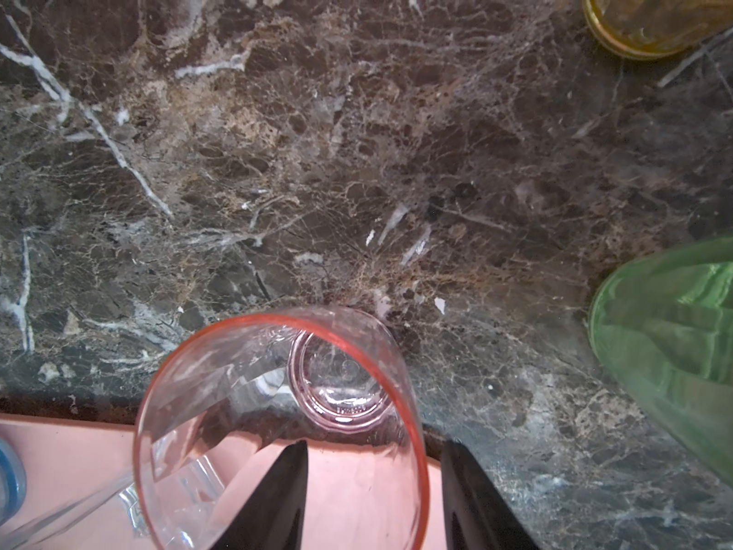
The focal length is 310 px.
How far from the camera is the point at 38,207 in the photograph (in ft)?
0.65

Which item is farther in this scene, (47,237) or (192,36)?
(47,237)

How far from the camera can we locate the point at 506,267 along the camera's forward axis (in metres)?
0.15

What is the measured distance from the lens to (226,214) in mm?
179

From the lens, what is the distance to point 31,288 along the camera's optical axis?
20.3 centimetres

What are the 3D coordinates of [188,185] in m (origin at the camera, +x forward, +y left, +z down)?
(0.182, 0.103, -0.048)

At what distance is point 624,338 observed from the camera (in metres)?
0.11

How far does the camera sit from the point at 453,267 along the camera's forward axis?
0.16 metres

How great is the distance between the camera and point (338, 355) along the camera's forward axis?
0.17 m

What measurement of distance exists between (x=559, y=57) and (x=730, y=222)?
0.344 feet

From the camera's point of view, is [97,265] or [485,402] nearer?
[485,402]

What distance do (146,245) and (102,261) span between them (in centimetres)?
3.2

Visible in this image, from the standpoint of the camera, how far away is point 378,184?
0.537 feet

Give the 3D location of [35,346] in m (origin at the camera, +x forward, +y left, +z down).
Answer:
(0.205, 0.217, 0.044)

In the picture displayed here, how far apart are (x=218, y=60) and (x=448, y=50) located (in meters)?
0.12

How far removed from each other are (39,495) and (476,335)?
301 millimetres

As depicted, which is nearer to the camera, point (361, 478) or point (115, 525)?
point (361, 478)

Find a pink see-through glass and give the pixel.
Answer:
(231,404)
